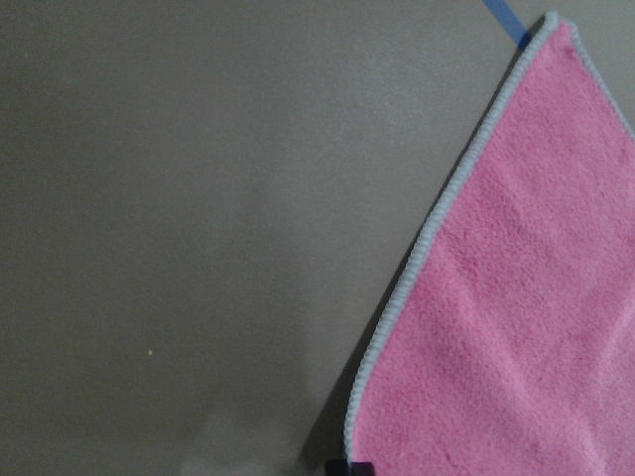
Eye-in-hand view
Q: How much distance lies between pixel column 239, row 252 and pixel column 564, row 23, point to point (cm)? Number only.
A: 19.5
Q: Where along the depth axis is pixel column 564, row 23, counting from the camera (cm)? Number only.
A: 22.2
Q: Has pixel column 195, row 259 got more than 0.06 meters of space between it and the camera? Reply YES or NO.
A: YES
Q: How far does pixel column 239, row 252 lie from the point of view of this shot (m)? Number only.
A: 0.150
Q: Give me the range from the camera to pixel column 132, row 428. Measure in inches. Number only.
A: 5.4
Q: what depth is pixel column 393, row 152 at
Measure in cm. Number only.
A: 17.8
